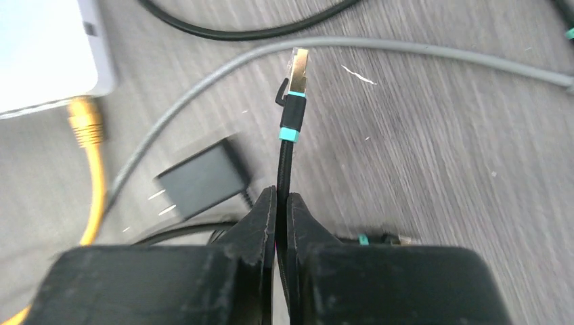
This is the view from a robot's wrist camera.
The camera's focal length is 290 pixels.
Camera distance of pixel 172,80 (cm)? 20.2 centimetres from the camera.
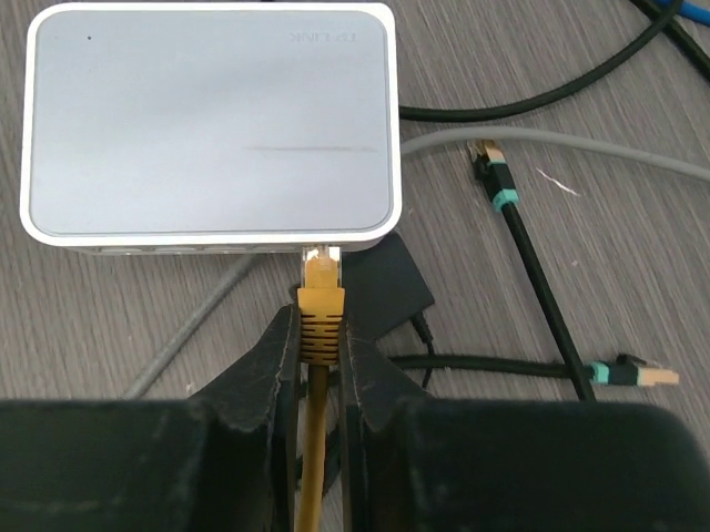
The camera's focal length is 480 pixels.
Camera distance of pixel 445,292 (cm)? 22.7 centimetres from the camera.
